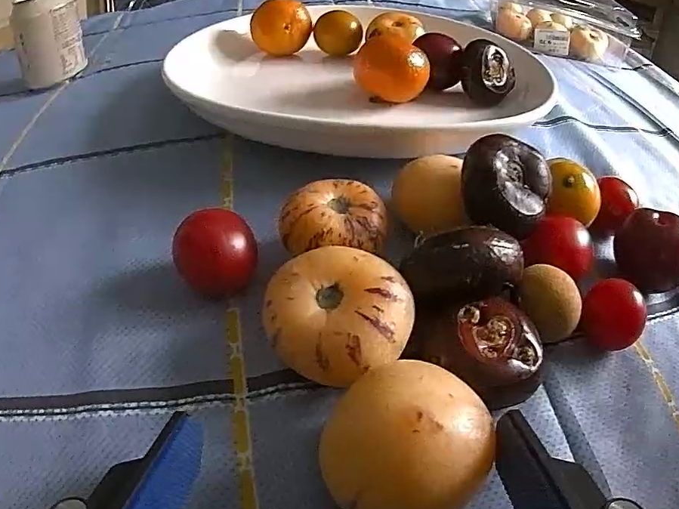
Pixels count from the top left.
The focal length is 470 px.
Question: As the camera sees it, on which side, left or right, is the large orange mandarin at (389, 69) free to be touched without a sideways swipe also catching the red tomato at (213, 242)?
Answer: right

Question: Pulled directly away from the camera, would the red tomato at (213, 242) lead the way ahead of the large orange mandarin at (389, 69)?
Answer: no

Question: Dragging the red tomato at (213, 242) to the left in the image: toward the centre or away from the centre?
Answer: away from the centre

